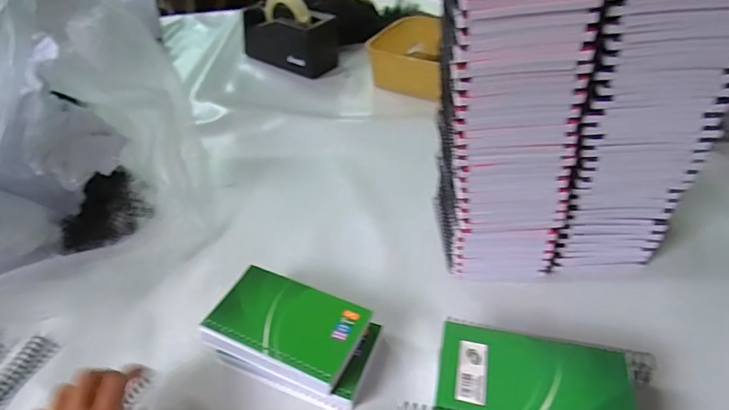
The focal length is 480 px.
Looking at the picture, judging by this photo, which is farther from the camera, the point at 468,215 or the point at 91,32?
the point at 91,32

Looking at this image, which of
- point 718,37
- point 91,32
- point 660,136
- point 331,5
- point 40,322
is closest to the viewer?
point 718,37

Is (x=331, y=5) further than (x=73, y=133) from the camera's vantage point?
Yes

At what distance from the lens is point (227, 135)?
76.5 cm

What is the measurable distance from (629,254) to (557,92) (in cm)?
20.6

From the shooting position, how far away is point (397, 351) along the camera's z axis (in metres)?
0.44

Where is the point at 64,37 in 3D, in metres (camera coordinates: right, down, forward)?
(-0.343, -0.191, 0.521)

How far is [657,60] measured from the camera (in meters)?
0.37

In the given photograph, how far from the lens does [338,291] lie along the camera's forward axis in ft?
1.62

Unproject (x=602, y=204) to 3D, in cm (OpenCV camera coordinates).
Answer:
(21.0, 0.1, 45.5)

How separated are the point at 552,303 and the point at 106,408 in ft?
1.32

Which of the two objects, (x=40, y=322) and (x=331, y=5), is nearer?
(x=40, y=322)

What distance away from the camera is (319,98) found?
0.86 m

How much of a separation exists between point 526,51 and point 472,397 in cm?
24.6

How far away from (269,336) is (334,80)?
1.964 feet

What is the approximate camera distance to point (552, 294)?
0.49 metres

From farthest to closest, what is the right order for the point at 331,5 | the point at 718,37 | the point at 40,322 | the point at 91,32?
the point at 331,5 → the point at 91,32 → the point at 40,322 → the point at 718,37

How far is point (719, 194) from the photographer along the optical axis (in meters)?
0.58

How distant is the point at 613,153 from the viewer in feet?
1.38

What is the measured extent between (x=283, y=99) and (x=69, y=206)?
1.347 ft

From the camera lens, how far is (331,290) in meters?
0.50

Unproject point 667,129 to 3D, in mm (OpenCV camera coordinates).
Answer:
(231, -57, 403)

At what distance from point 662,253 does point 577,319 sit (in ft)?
0.42
